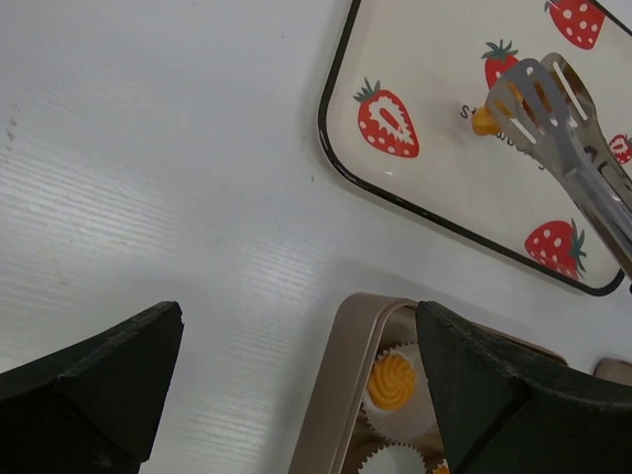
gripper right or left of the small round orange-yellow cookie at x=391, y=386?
left
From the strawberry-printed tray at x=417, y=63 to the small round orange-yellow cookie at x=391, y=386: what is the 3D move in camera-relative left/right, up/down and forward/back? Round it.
2 centimetres to the left, 25 centimetres down and 2 centimetres back
